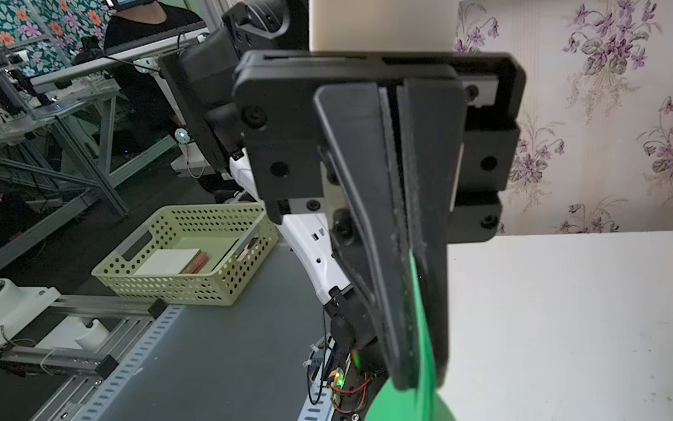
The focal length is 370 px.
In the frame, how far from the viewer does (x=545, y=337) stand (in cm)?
46.5

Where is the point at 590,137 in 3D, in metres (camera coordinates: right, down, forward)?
(0.418, -0.112, 0.565)

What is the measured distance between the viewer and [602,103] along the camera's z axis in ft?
1.75

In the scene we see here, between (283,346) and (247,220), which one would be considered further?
(247,220)

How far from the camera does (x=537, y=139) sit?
23.56 inches

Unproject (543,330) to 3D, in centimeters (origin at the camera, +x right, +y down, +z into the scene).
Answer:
(29.1, 15.7, 47.4)

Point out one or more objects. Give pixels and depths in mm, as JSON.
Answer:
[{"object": "pale perforated basket", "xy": [211, 280], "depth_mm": 707}]

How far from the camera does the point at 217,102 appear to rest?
0.41 meters

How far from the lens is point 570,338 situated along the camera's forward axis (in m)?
0.45

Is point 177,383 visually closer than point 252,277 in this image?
Yes

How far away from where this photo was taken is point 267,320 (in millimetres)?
665

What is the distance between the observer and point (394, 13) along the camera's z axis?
12.9 centimetres

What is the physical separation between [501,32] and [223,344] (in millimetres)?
635

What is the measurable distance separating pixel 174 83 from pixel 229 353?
0.39m

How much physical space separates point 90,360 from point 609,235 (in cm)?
90.1

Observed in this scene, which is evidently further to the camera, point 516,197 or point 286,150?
point 516,197

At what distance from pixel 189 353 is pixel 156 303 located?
158mm

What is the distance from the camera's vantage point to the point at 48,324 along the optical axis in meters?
0.85
